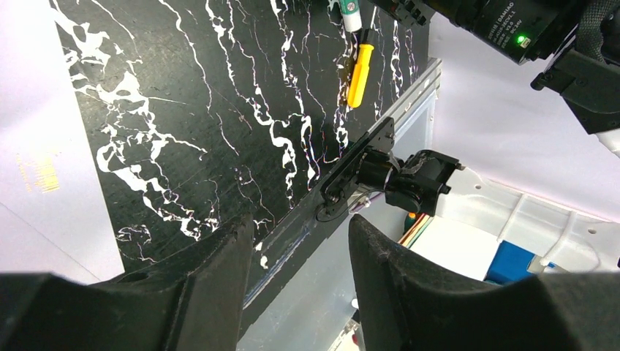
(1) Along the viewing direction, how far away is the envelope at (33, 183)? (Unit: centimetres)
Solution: 20.1
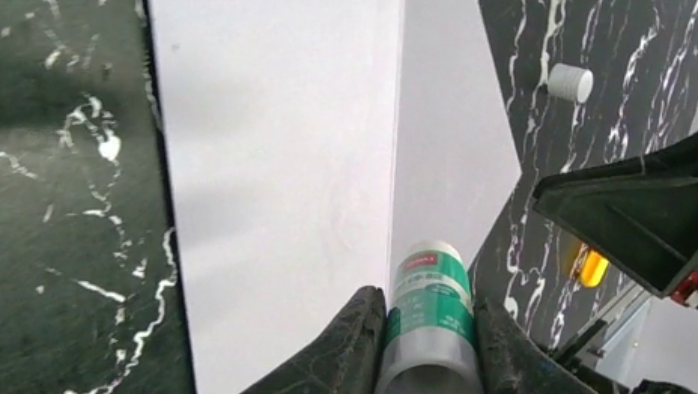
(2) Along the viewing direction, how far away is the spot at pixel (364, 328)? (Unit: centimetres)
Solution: 11.6
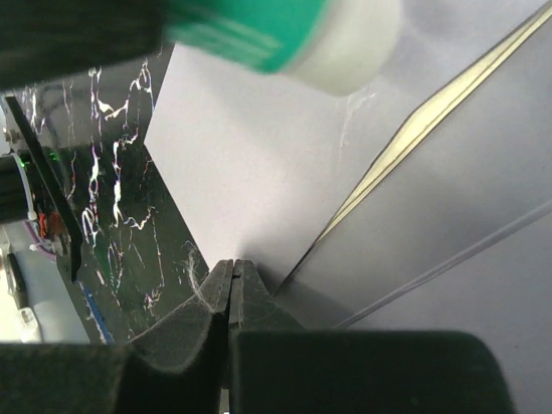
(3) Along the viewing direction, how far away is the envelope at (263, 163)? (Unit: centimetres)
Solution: 13.0
